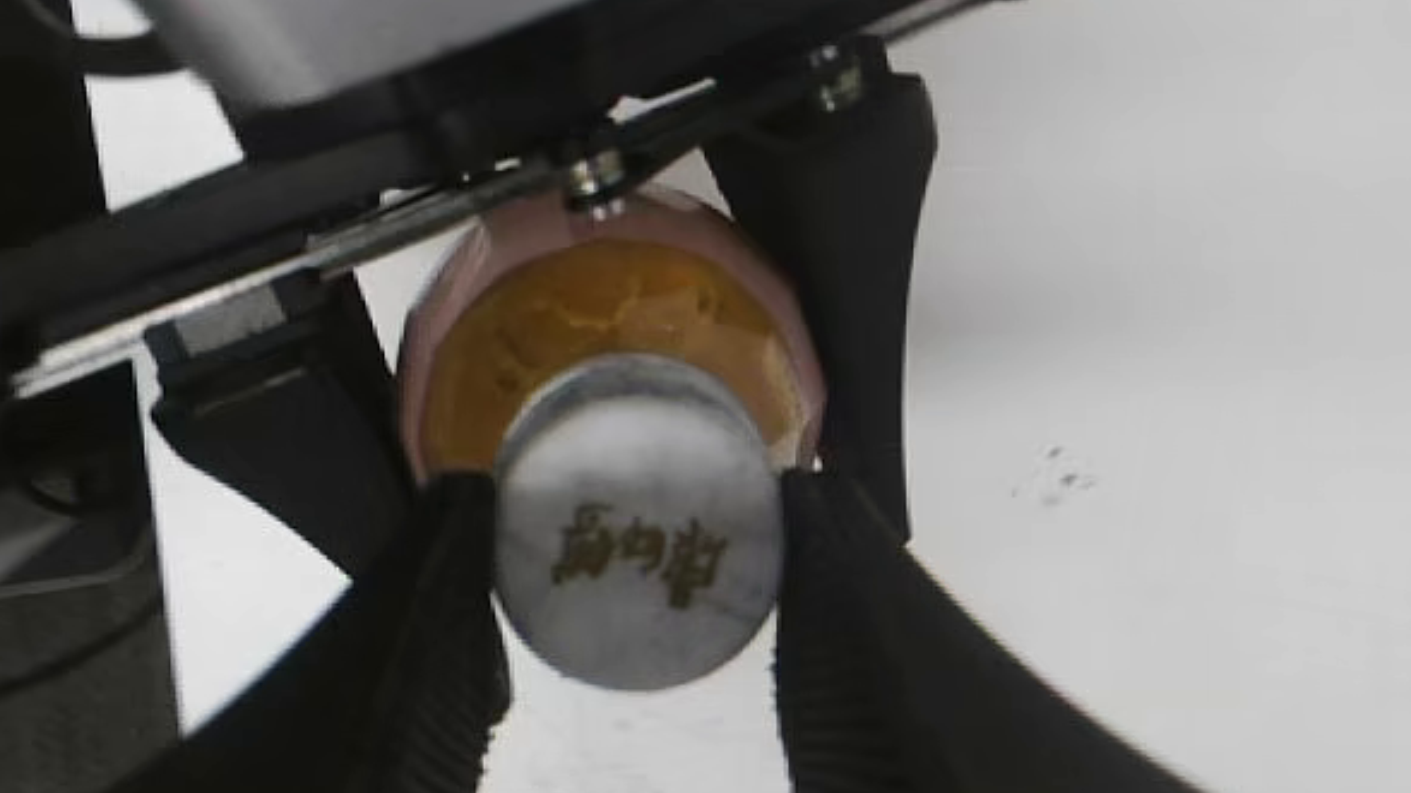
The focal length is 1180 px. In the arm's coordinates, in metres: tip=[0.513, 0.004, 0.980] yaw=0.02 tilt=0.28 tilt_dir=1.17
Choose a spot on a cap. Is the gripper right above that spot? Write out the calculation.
Cap: pixel (640, 551)
Where the gripper would land: (641, 566)
Error right in the image ≈ -0.002 m
Error up in the image ≈ 0.006 m
Image right, in the arm's axes = (cos(yaw), sin(yaw)) = (cos(0.02), sin(0.02)) = (1.000, 0.020)
Image up, in the arm's axes = (-sin(yaw), cos(yaw)) = (-0.020, 1.000)
Move = error right × image right + error up × image up = -0.002 × (1.000, 0.020) + 0.006 × (-0.020, 1.000) = (-0.002, 0.006) m
Target = tip + move = (0.513, 0.004) + (-0.002, 0.006) = (0.511, 0.010) m
Length of the move = √((-0.002)² + 0.006²) = 0.006 m
Lined up (within 0.02 m)? 0.006 < 0.02, so yes
